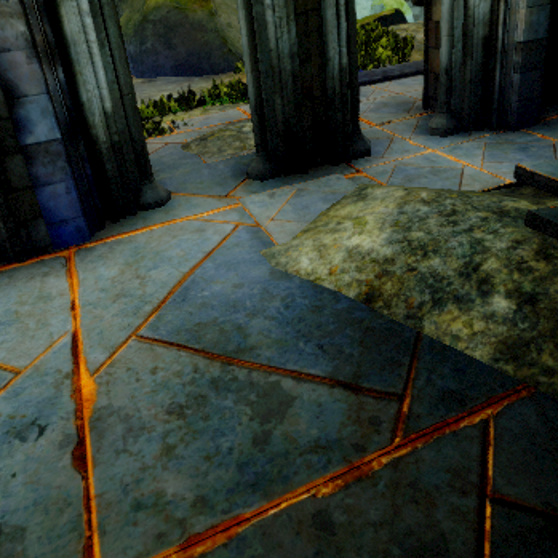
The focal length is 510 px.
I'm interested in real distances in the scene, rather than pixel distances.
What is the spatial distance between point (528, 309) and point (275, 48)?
301 centimetres

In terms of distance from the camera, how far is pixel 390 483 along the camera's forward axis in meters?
2.19

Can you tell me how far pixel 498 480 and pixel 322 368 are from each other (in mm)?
926

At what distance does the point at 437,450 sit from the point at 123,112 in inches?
138

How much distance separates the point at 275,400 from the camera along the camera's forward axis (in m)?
2.61

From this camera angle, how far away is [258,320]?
3.13 metres

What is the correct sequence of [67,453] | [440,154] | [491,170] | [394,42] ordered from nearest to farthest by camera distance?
1. [67,453]
2. [491,170]
3. [440,154]
4. [394,42]

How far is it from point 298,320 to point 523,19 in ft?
13.3

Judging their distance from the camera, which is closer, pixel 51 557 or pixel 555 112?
pixel 51 557

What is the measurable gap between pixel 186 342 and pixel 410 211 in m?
1.78

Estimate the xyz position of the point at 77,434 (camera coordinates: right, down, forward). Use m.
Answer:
(-0.95, 0.71, 2.57)

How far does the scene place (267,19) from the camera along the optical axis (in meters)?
4.15

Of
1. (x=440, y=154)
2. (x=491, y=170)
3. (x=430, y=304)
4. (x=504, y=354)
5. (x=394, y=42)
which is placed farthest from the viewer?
(x=394, y=42)

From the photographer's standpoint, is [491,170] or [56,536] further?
[491,170]

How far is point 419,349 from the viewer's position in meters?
2.79

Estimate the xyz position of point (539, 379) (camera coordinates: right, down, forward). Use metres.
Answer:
(1.22, 0.45, 2.51)

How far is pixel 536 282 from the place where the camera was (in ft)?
9.15

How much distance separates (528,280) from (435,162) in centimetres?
246

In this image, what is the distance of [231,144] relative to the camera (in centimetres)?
590

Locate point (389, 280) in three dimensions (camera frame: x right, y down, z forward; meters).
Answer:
(0.68, -0.01, 3.18)

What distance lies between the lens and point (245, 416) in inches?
100

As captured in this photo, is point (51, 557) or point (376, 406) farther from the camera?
point (376, 406)

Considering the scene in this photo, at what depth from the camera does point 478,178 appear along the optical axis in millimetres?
4521
